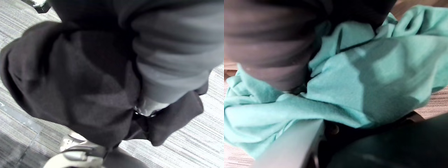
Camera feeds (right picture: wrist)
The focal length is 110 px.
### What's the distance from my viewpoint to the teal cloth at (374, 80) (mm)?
76 millimetres.

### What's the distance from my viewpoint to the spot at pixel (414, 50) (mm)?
81 millimetres.

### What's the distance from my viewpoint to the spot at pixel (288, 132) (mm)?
63 millimetres.

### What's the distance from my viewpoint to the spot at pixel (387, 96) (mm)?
76 millimetres.

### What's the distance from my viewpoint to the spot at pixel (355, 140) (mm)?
61 millimetres.

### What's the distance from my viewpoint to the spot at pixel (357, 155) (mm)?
47 millimetres.

